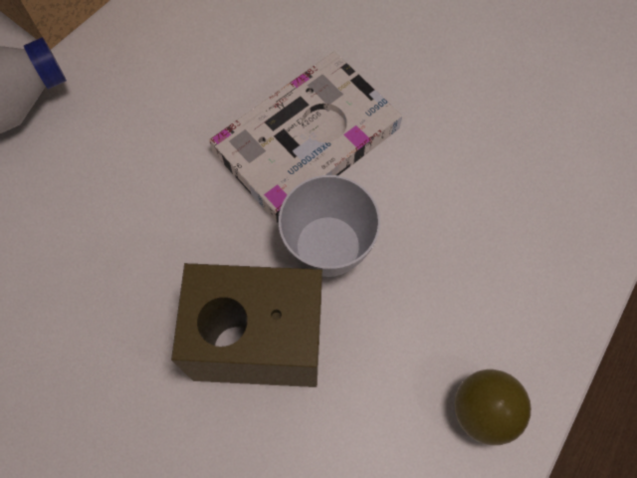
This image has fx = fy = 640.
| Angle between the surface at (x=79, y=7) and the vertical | 0 deg |
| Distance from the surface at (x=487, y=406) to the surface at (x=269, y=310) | 12.1 cm |
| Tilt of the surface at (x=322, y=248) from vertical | 90 deg |
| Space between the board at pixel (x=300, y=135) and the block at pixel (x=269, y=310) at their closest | 5.1 cm |
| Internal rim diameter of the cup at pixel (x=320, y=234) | 5.4 cm |
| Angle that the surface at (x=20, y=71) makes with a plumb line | 44 deg |
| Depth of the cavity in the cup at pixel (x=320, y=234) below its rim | 3.9 cm |
